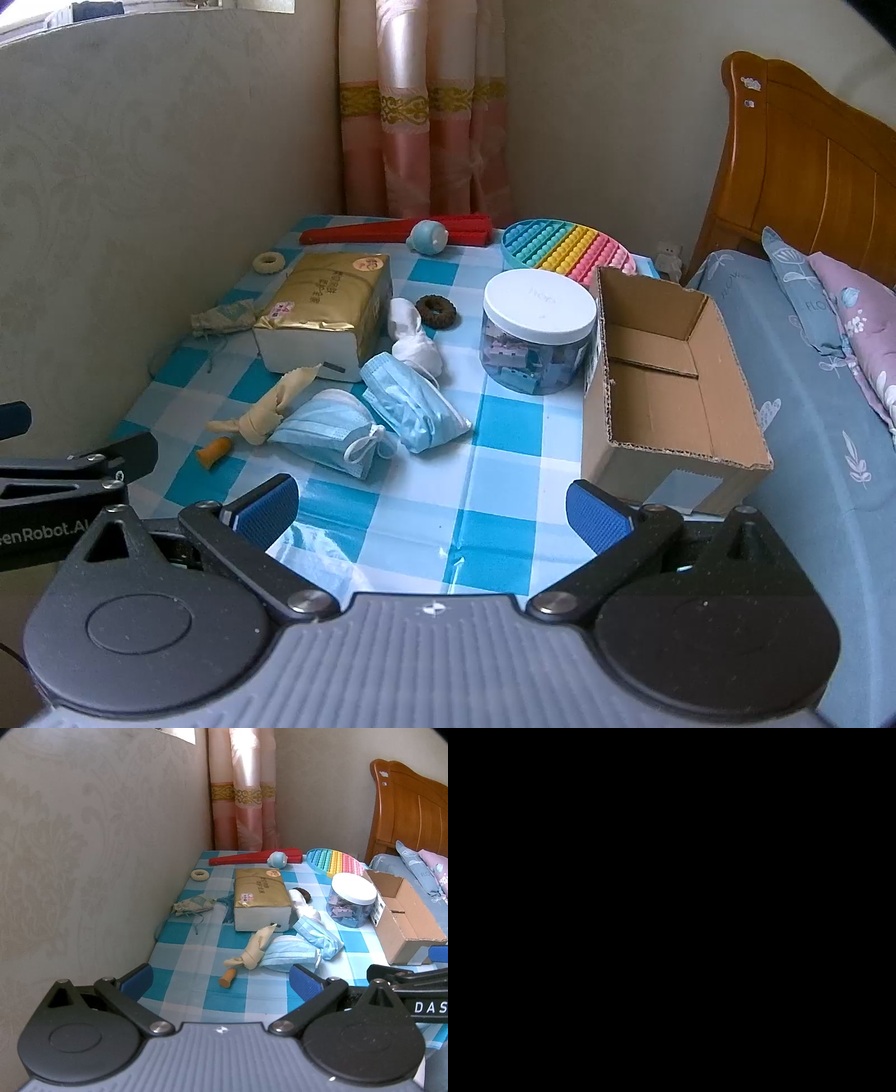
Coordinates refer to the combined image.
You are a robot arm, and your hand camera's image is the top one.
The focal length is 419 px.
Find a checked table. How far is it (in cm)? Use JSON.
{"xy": [494, 538], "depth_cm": 25.7}
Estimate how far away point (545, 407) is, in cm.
34.0
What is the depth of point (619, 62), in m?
0.794
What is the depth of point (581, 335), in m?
0.314
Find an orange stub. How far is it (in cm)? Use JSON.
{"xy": [217, 451], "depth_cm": 28.6}
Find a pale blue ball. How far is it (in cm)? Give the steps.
Pixel: (429, 238)
Opposite edges: (410, 232), (445, 244)
Size in pixels = √((445 - 410)² + (244 - 232)²) = 37 px
Real size ≈ 4.7 cm
Distance from the camera = focal length × real size / size in pixels = 419 × 4.7 / 37 = 53.2 cm
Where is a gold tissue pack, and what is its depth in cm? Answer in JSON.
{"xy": [330, 309], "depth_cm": 33.4}
